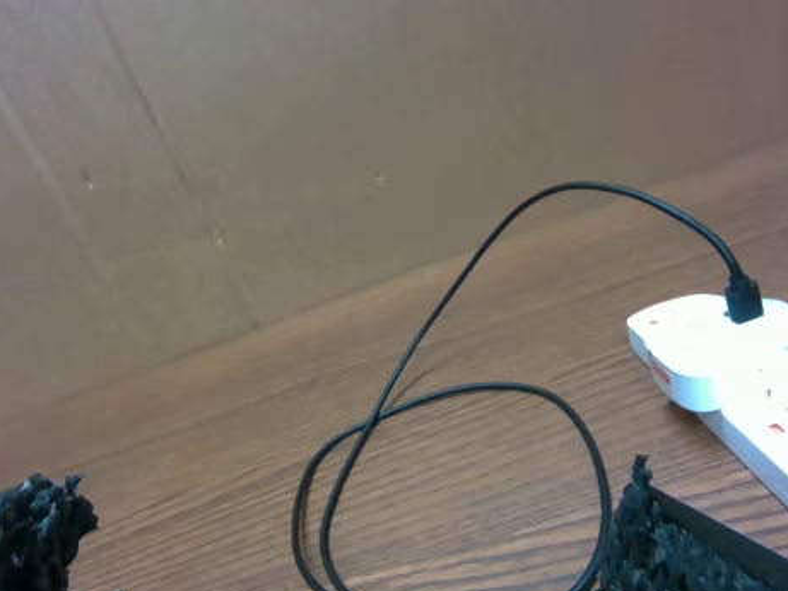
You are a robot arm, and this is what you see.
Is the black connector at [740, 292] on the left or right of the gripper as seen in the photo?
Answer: right
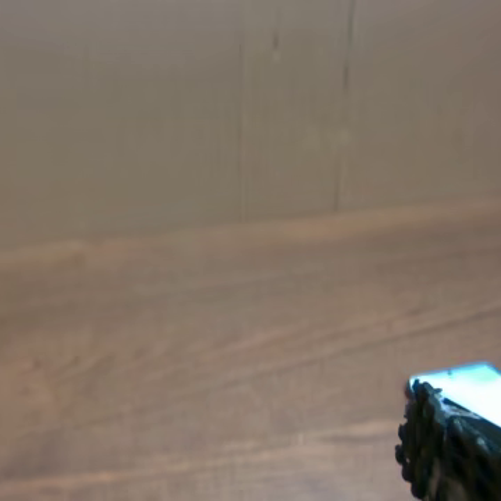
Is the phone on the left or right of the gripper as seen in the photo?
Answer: right
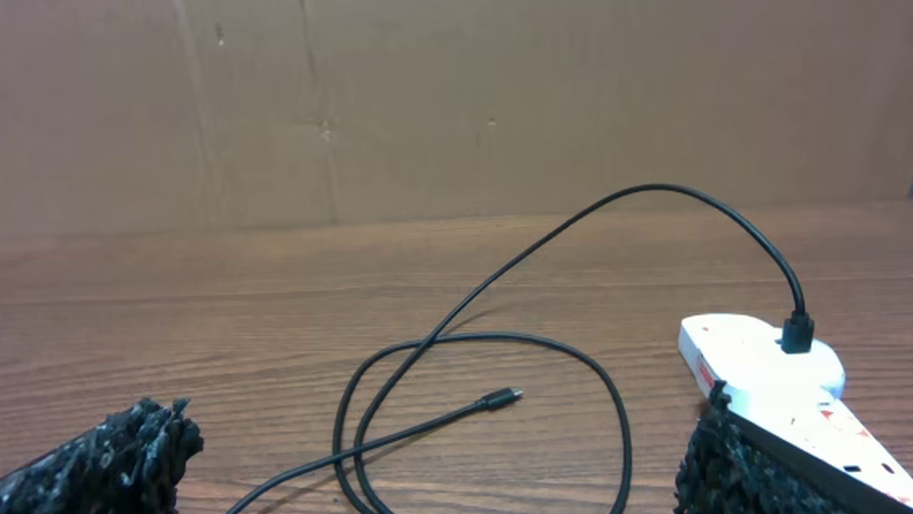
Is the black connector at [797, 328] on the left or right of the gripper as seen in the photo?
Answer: right
